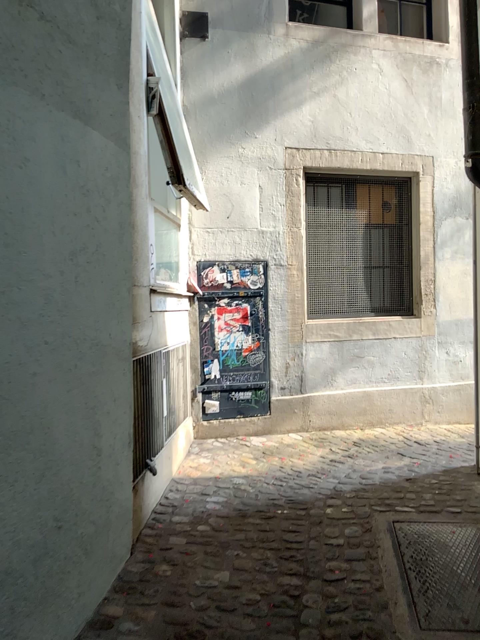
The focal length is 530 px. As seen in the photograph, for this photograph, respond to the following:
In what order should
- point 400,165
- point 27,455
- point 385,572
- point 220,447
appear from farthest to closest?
point 400,165
point 220,447
point 385,572
point 27,455

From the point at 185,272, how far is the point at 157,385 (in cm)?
111

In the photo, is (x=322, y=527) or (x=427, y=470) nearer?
(x=322, y=527)

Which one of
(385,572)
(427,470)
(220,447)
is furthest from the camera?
(220,447)

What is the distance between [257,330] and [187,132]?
1.63 m

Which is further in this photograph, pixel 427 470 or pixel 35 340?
pixel 427 470

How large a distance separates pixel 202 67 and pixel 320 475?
10.4 feet

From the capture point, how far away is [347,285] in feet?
15.2

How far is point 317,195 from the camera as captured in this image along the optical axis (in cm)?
453

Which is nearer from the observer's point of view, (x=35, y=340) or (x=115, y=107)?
(x=35, y=340)

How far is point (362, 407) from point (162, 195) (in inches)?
97.5

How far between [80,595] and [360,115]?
408 cm

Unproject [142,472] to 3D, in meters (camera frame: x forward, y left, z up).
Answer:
(2.68, 0.50, -0.78)

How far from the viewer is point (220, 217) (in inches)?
165

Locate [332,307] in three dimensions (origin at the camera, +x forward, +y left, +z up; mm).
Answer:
(4570, -783, 91)

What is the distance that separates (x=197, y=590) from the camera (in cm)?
224

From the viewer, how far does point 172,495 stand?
316 cm

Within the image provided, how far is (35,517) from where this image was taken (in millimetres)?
1729

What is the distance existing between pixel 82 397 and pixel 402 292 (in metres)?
3.44

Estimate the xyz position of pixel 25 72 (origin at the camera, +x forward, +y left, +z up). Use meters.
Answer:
(1.71, 0.69, 0.79)

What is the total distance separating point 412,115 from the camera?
15.4 ft

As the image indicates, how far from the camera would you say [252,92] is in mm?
4254

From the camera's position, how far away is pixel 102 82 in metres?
2.23
